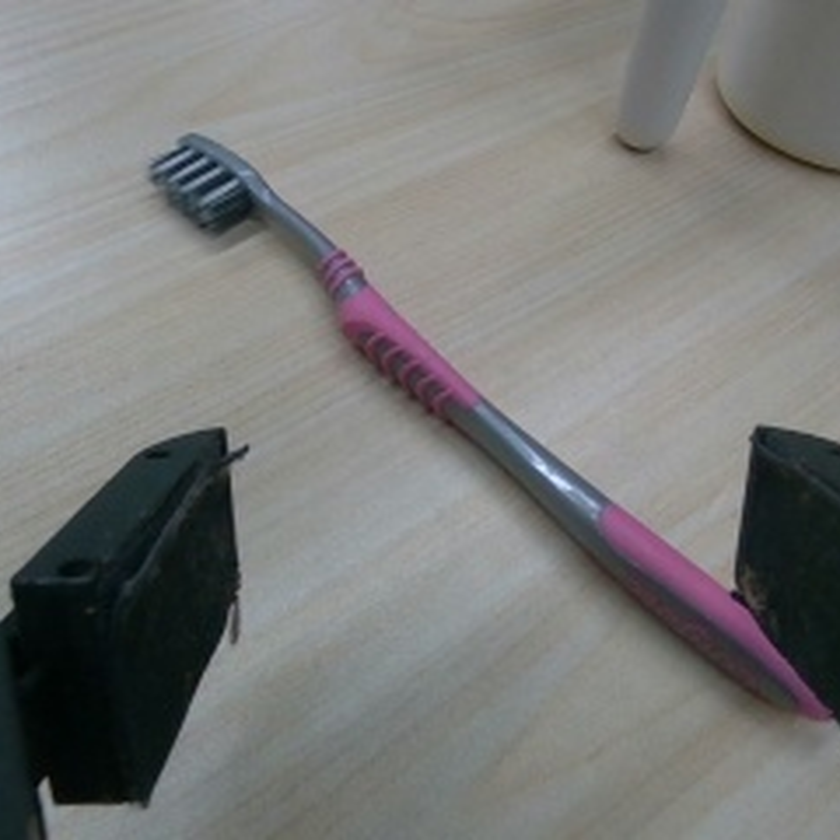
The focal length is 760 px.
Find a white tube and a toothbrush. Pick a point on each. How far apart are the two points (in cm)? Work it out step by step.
White tube: pixel (663, 99), depth ≈ 19.8 cm
Toothbrush: pixel (204, 180), depth ≈ 17.8 cm
Difference across the image ≈ 11.7 cm
Depth difference = 19.8 − 17.8 = 2.0 cm
Distance = √(difference across the image² + depth difference²) = √(11.7² + 2.0²) = 11.9 cm
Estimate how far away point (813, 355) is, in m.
0.173
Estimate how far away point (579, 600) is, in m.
0.135
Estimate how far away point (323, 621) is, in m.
0.128
